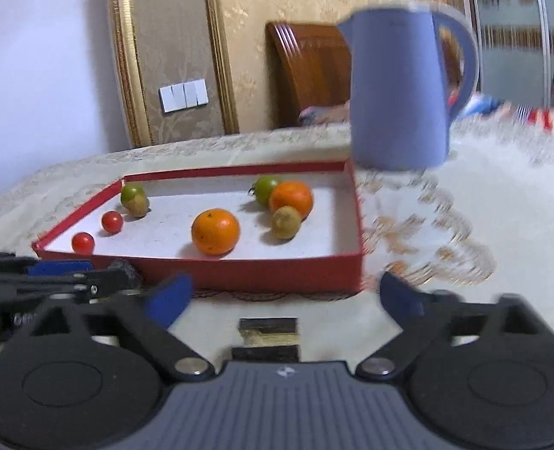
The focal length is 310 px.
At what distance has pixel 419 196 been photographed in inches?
12.85

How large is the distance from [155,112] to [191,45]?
0.275 metres

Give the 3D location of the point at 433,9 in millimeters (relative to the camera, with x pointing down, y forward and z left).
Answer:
(-285, 316, -211)

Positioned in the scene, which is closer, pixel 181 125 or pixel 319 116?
pixel 181 125

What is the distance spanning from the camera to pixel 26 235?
365 mm

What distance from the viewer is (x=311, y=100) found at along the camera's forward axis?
1.224 m

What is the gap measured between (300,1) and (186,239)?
4.522 feet

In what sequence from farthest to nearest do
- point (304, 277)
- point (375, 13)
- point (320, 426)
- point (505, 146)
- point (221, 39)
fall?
1. point (221, 39)
2. point (505, 146)
3. point (375, 13)
4. point (304, 277)
5. point (320, 426)

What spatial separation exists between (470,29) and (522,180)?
0.222 m

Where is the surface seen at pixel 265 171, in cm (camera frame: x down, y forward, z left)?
(-6.4, 38.0, 1.4)

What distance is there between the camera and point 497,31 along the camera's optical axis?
88.95 inches

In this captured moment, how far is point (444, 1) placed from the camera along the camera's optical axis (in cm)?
188.0

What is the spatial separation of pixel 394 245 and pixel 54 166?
3.022ft

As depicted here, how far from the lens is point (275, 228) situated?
0.915ft

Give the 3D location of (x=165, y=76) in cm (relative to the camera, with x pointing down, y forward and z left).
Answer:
(-49.4, 94.9, 38.2)

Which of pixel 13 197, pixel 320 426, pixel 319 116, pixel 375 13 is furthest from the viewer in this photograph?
pixel 319 116

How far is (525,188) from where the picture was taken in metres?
0.305

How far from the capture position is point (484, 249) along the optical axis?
0.227 m

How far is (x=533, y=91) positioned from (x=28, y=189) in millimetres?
3811

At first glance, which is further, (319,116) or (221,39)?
(319,116)

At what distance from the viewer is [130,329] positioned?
2.78 inches

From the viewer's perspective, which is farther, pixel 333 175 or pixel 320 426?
pixel 333 175

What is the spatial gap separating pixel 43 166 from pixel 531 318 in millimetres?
1195
